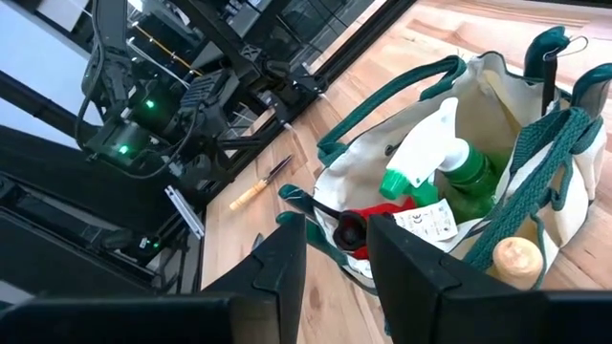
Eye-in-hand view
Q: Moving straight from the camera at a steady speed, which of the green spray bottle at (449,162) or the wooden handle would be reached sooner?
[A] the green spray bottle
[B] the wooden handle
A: B
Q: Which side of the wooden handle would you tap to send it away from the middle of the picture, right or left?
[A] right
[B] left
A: B
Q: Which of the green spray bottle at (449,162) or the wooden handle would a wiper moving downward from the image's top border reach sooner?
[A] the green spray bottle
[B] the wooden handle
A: A
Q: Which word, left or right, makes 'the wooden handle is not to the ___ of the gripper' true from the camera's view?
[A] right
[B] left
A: B
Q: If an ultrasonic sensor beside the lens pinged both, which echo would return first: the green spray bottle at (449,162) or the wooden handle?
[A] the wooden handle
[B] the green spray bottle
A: A
